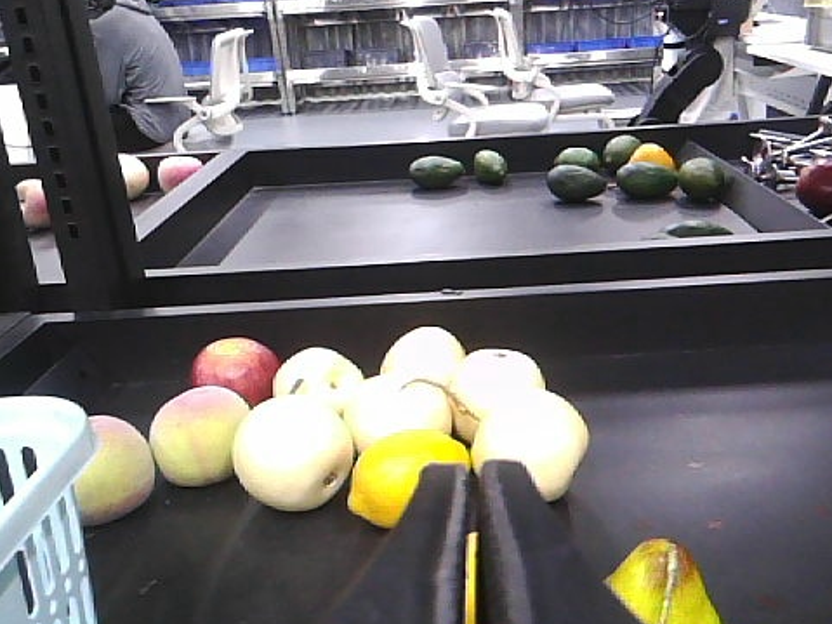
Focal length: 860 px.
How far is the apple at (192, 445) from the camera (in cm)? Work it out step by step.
Physical size ≈ 7.8 cm
Endpoints: (181, 486), (208, 387)
Size in the image = √((208 − 181)² + (486 − 387)²) = 103 px
Distance from the camera = focal length × physical size ÷ size in the image = 860 × 7.8 ÷ 103 = 65.1 cm
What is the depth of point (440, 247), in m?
1.201
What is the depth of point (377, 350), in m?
0.850
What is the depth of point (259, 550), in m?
0.595
